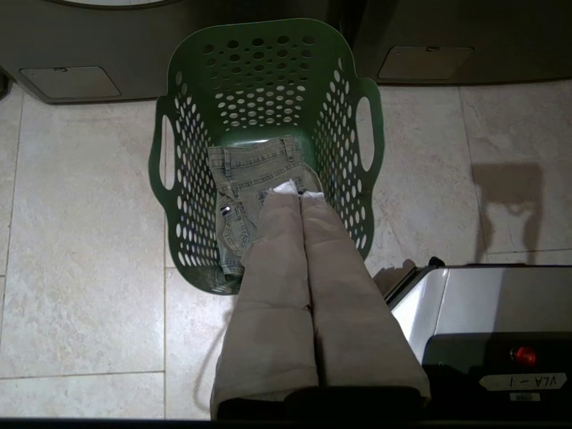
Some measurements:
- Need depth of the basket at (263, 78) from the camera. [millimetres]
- About 678 mm from the camera.
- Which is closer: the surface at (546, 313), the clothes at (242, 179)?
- Should be the surface at (546, 313).
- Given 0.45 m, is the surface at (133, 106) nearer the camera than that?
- no
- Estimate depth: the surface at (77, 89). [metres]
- 0.767 m or so.
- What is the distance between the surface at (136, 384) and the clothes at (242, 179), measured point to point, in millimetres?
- Just about 445 mm.
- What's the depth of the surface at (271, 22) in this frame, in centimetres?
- That's 56.5 cm.
